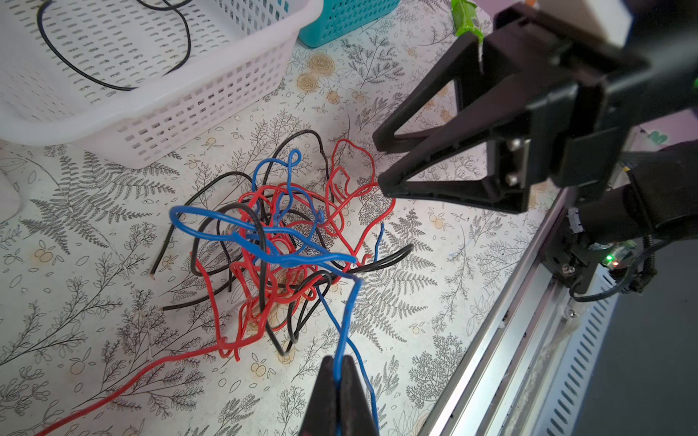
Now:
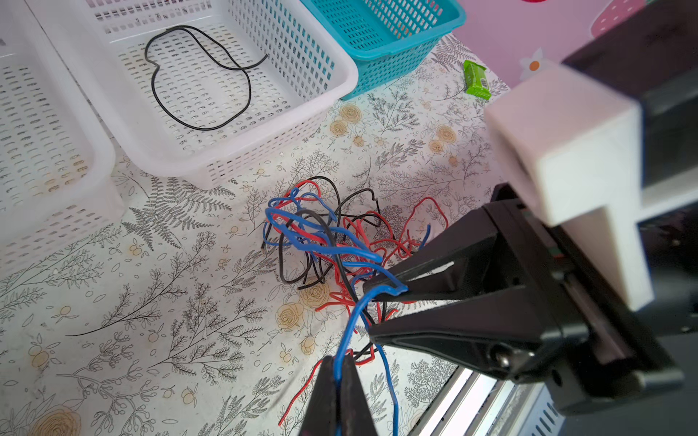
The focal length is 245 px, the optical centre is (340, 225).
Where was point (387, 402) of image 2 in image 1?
[387, 407]
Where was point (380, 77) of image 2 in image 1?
[354, 16]
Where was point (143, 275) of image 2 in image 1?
[57, 288]
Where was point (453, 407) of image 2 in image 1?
[464, 402]
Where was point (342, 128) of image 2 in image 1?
[312, 82]
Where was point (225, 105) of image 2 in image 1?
[158, 59]
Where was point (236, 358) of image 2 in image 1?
[194, 379]
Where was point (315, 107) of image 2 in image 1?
[265, 40]
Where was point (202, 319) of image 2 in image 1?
[145, 336]
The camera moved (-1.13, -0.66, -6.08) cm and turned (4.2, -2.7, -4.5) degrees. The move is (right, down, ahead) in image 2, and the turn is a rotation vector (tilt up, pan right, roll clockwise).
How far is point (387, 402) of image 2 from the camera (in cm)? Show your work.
Same point in image 1: (387, 407)
Lens distortion: small, but non-square pixels can throw off triangulation
Depth by eye ~ 27.7 cm
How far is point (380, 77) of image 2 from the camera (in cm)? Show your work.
Same point in image 1: (354, 16)
Lens distortion: small, but non-square pixels can throw off triangulation
Depth by eye ~ 41.6 cm
